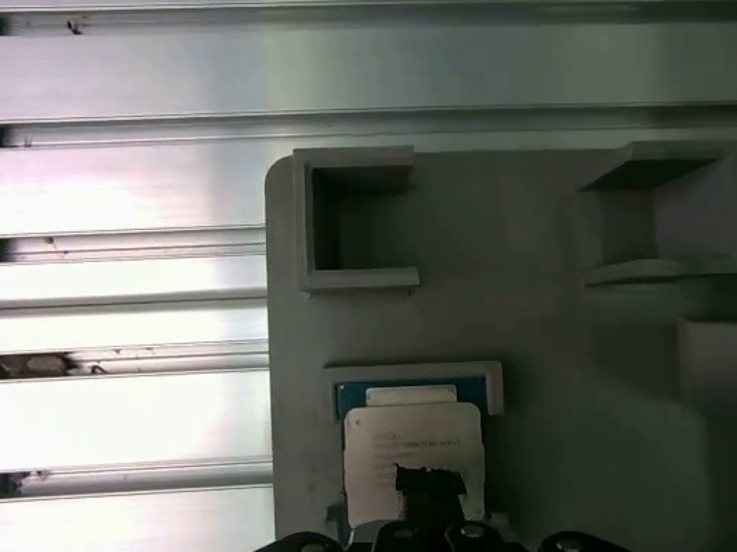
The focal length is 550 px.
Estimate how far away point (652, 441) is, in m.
0.189
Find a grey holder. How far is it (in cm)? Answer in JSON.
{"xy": [669, 197], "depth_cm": 18.2}
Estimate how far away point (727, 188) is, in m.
0.155
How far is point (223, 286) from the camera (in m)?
0.191
